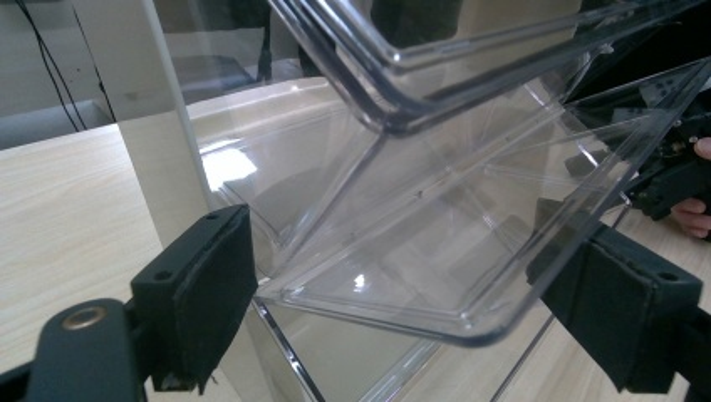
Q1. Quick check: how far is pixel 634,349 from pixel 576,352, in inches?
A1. It comes to 8.9 in.

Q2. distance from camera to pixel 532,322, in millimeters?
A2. That's 268 mm.

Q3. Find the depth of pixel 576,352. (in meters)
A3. Maybe 0.251 m.

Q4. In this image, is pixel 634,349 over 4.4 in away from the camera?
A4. no

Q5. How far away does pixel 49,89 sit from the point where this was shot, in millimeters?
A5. Close to 1244 mm.

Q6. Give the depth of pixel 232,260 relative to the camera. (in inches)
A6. 3.3 in or so.

